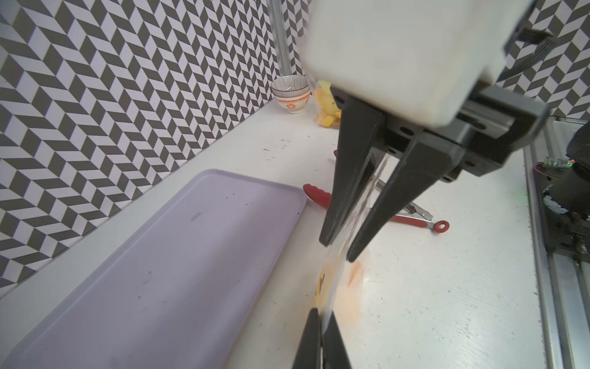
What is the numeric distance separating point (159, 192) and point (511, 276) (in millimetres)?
621

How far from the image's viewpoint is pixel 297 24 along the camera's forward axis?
2.236 feet

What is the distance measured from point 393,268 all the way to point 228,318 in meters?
0.230

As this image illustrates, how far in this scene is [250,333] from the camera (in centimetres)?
25.5

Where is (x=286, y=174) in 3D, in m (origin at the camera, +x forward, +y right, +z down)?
(0.435, -0.041, -0.035)

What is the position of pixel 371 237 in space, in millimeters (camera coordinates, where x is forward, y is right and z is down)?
(128, 40, 26)

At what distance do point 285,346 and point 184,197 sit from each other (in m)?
0.331

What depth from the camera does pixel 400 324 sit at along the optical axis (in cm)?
24.6

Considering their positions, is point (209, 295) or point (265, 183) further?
point (265, 183)

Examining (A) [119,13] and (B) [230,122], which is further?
(B) [230,122]

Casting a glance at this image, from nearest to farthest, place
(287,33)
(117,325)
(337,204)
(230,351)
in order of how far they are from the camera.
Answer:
(337,204) → (230,351) → (117,325) → (287,33)

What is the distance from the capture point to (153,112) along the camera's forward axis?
0.471 metres

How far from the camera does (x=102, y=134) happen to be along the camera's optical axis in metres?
0.410

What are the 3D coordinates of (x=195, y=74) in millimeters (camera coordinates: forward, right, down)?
(524, -283, -281)

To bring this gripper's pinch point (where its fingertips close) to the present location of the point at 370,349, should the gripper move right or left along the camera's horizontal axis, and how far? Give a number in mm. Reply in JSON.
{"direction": "right", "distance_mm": 71}

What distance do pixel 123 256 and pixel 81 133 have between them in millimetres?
236

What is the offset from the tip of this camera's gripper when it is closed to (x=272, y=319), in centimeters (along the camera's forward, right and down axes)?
(16.8, -4.4, 10.0)

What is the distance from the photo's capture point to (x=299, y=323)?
256 mm

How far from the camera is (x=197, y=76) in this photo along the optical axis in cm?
53.0

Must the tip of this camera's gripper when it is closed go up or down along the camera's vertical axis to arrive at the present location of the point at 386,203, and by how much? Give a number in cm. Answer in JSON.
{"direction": "up", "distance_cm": 4.5}

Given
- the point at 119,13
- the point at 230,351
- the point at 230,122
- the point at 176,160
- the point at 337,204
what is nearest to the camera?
the point at 337,204

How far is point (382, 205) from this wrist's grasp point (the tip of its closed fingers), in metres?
0.065

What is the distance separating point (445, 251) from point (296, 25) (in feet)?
2.464

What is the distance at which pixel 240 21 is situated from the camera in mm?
584

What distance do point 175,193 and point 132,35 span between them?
298 millimetres

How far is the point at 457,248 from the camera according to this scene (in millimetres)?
297

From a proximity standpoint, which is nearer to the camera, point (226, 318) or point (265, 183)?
point (226, 318)
